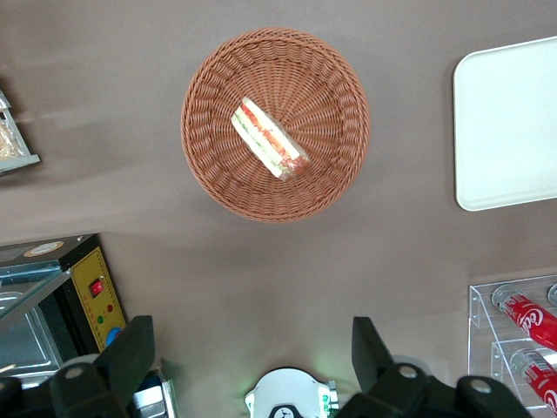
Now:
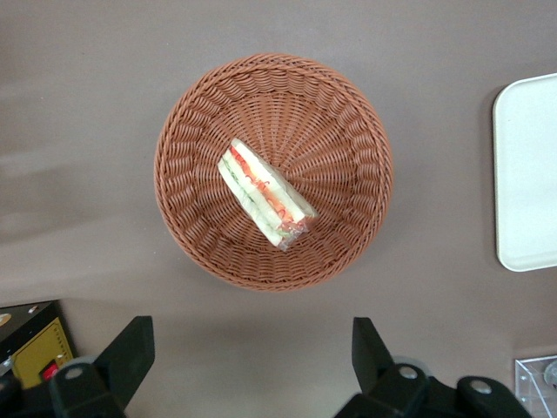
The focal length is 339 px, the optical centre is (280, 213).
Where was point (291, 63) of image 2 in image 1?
[291, 35]
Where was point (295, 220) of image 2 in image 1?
[292, 158]
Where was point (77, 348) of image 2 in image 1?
[113, 273]
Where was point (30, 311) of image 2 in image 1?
[78, 239]
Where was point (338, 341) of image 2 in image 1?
[327, 269]
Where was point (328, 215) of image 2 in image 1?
[319, 162]
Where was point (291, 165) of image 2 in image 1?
[289, 119]
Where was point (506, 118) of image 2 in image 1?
[464, 84]
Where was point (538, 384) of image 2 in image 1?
[486, 305]
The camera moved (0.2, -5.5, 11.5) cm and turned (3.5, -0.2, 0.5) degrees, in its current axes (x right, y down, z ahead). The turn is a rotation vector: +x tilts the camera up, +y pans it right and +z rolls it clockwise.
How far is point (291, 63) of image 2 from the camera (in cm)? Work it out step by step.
Same point in image 1: (291, 35)
Lens distortion: small
With the camera's turn undone = (291, 35) rotated by (-3.5, 0.2, -0.5) degrees = (290, 61)
Disparity in y = 61 − 63 = -2 px, too small to triangulate
Depth ≈ 37.6 cm
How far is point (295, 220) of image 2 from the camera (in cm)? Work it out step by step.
Same point in image 1: (292, 158)
Lens distortion: small
With the camera's turn undone = (292, 158) rotated by (-3.5, 0.2, -0.5) degrees = (293, 179)
Disparity in y = 179 − 220 = -41 px
Pixels from centre = 179 − 213 = -34 px
Depth = (focal length × move down − pixels from centre × move ahead) / disparity = (339 × (-5.5) − (-34) × 11.5) / (-41) = (-1864.5 − (-391)) / (-41) = -1473.5 / (-41) = 35.9 cm
